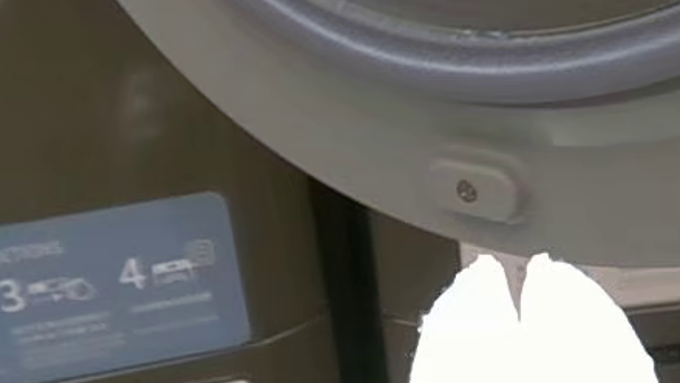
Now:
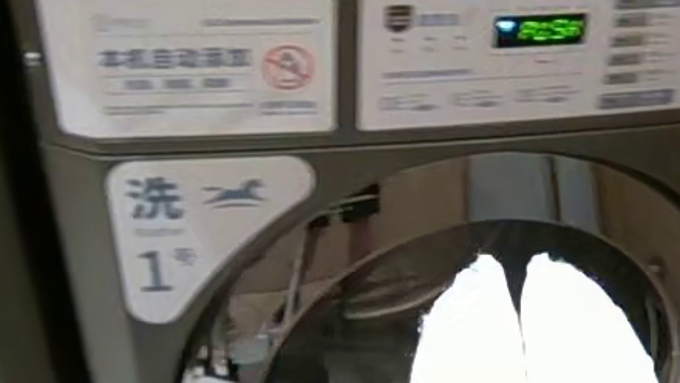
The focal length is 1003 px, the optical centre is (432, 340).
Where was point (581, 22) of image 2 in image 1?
out of view
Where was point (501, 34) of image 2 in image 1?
out of view
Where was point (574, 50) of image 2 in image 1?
out of view
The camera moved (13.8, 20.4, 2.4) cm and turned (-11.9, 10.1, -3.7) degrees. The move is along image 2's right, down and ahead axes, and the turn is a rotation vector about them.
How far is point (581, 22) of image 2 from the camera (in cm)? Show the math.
Same point in image 1: out of view, so can't triangulate
Depth by eye ≈ 72.6 cm
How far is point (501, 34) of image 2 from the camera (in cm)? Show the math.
Same point in image 1: out of view, so can't triangulate
Depth by eye ≈ 71.6 cm
